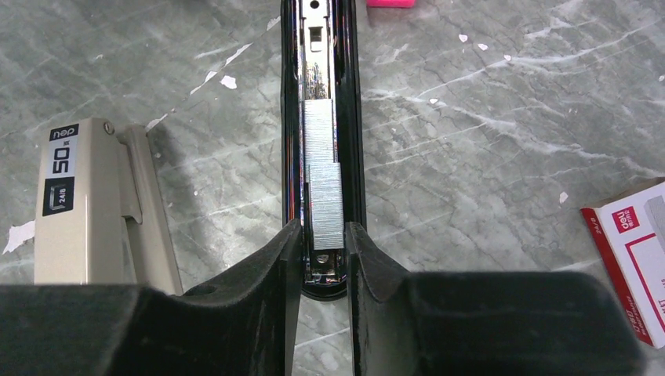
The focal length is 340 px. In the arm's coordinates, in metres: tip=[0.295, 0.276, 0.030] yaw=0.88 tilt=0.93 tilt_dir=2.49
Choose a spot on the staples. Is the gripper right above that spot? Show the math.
Staples: at (325, 168)
Spot straight below the gripper: (325, 229)
Error right in the image: about 0.001 m
Error up in the image: about 0.025 m
Image right, in the arm's axes = (cos(yaw), sin(yaw)) = (cos(0.88), sin(0.88)) = (0.637, 0.771)
Image up, in the arm's axes = (-sin(yaw), cos(yaw)) = (-0.771, 0.637)
Move = error right * image right + error up * image up = 0.001 * (0.637, 0.771) + 0.025 * (-0.771, 0.637) = (-0.019, 0.017) m
Goal = tip + move = (0.295, 0.276) + (-0.019, 0.017) = (0.276, 0.293) m
Distance to move = sqrt((-0.019)^2 + 0.017^2) = 0.025 m
Lined up (within 0.02 m)? 0.025 >= 0.02, so no
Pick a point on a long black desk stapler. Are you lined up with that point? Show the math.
Long black desk stapler: at (354, 117)
Spot straight below the gripper: (325, 229)
Error right in the image: about 0.014 m
Error up in the image: about 0.053 m
Image right, in the arm's axes = (cos(yaw), sin(yaw)) = (cos(0.88), sin(0.88)) = (0.637, 0.771)
Image up, in the arm's axes = (-sin(yaw), cos(yaw)) = (-0.771, 0.637)
Move = error right * image right + error up * image up = 0.014 * (0.637, 0.771) + 0.053 * (-0.771, 0.637) = (-0.032, 0.045) m
Goal = tip + move = (0.295, 0.276) + (-0.032, 0.045) = (0.263, 0.321) m
Distance to move = sqrt((-0.032)^2 + 0.045^2) = 0.055 m
Lined up (within 0.02 m)? 0.055 >= 0.02, so no
